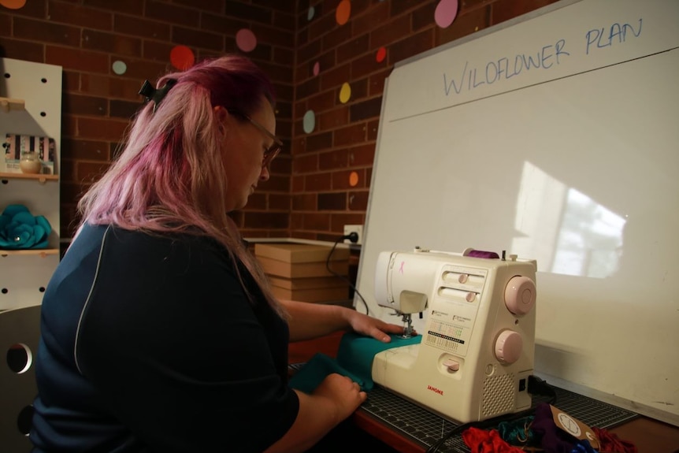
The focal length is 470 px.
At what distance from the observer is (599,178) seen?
3.94 ft

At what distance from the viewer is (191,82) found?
3.01 feet

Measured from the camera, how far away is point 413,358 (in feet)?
3.53

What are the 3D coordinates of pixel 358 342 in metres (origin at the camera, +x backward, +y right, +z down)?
(-1.21, 0.05, 0.30)

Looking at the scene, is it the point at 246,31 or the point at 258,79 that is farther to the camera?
the point at 246,31

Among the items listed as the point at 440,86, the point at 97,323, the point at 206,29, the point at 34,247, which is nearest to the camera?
the point at 97,323

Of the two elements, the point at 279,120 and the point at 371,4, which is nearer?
the point at 371,4

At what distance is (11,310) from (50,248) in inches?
40.7

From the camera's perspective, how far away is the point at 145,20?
2281 mm

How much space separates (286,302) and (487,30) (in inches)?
42.9

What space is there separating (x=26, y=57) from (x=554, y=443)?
242 cm

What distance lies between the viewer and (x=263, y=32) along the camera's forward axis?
8.54ft

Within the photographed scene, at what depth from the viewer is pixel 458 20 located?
1.67 m

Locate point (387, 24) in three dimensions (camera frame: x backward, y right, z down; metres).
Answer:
(-2.00, 0.21, -0.86)

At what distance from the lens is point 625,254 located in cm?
113

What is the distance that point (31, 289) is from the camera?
2.07m

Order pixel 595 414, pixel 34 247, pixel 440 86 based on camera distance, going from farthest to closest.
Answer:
1. pixel 34 247
2. pixel 440 86
3. pixel 595 414

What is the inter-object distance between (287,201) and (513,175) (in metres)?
1.54

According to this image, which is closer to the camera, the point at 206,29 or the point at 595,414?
the point at 595,414

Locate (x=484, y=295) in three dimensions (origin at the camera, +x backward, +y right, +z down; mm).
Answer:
(-946, 293, 140)

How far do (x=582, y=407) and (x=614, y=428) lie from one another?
10 cm

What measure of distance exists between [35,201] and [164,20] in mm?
1059

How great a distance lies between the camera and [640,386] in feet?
3.52
